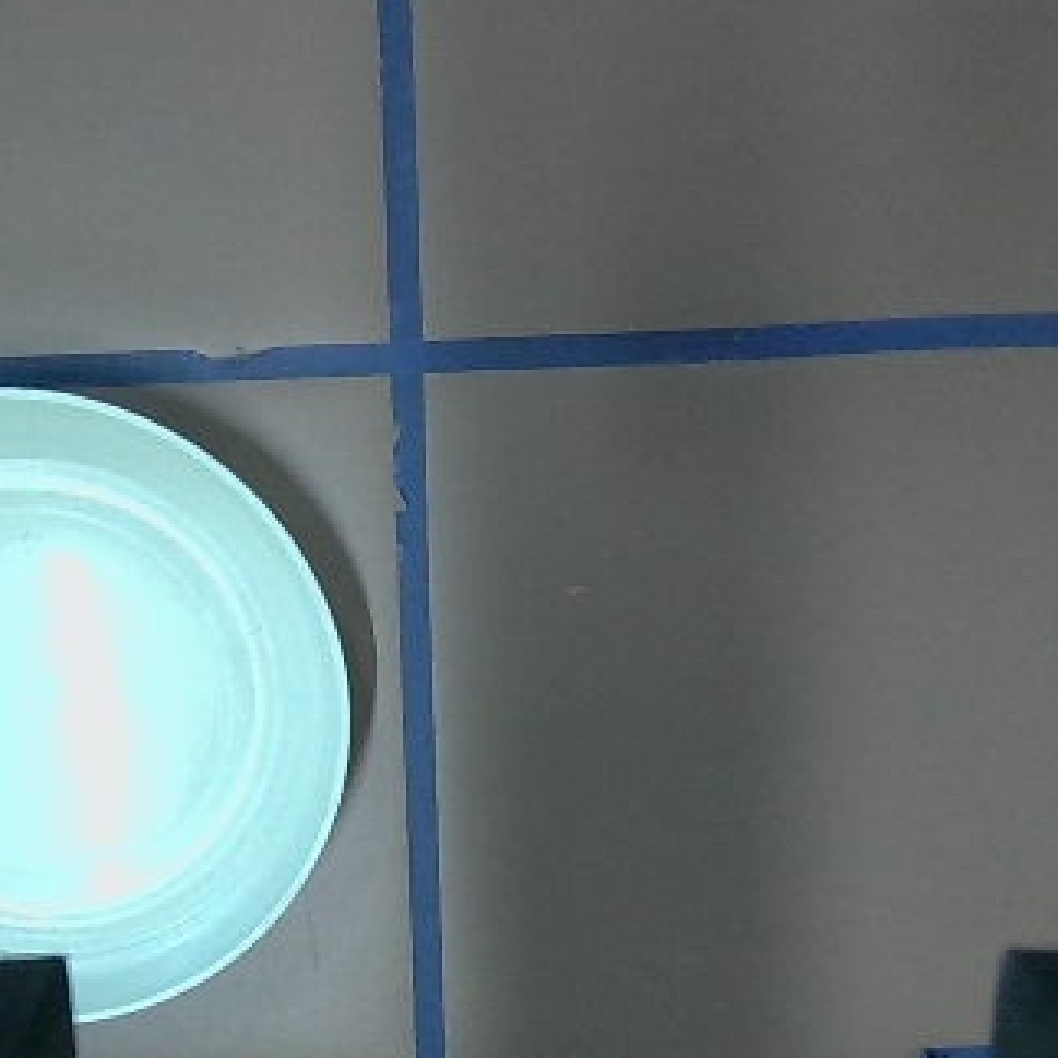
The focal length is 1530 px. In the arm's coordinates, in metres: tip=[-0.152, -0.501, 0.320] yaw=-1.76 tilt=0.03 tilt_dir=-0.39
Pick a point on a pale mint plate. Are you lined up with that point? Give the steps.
Pale mint plate: pixel (21, 705)
Spot straight below the gripper: (473, 575)
Gap right in the picture ≈ -0.141 m
Gap up in the picture ≈ -0.038 m
Picture right, in the arm's axes = (cos(yaw), sin(yaw)) = (cos(-1.76), sin(-1.76)) = (-0.188, -0.982)
Picture up, in the arm's axes = (-sin(yaw), cos(yaw)) = (0.982, -0.188)
Move = gap right · picture right + gap up · picture up = -0.141 · (-0.188, -0.982) + (-0.038) · (0.982, -0.188) = (-0.011, 0.146) m
New position = tip + move = (-0.152, -0.501) + (-0.011, 0.146) = (-0.163, -0.355) m
Distance to move = √((-0.011)² + 0.146²) = 0.146 m
Lined up (within 0.02 m)? 0.146 ≥ 0.02, so no
